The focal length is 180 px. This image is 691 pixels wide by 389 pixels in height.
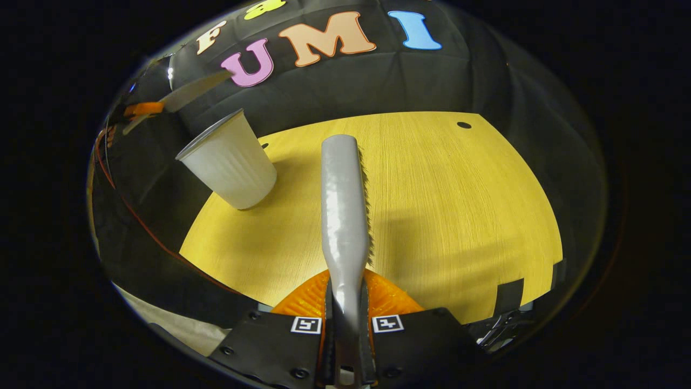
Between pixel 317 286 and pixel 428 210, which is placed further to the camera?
pixel 428 210

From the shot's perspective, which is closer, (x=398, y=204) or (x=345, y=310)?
(x=345, y=310)

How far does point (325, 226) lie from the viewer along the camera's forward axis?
12.2 centimetres

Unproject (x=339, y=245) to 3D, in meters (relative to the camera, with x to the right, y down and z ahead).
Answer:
(-0.001, 0.025, 0.115)

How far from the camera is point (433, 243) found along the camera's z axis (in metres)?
0.232

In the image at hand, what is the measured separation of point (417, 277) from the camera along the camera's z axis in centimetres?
20.9

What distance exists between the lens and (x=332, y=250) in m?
0.115

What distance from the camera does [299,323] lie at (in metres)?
0.066

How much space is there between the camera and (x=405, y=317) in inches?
2.69

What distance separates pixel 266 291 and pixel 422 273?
0.799ft

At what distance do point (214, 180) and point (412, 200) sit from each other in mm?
376

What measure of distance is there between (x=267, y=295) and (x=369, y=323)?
9.41 inches

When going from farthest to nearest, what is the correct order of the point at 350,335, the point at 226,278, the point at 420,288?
the point at 226,278 → the point at 420,288 → the point at 350,335

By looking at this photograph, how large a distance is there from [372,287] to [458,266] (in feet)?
0.560

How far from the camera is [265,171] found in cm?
36.0

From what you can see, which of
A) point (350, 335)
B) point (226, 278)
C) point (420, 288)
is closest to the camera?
point (350, 335)

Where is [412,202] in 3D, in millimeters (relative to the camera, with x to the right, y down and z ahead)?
(121, -17, 282)

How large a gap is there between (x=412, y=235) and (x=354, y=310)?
183 millimetres

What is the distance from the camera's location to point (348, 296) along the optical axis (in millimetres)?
102

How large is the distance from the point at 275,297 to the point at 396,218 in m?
0.245

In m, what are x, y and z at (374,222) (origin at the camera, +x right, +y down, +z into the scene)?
(0.053, 0.020, 0.279)

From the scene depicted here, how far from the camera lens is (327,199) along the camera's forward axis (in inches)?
5.05
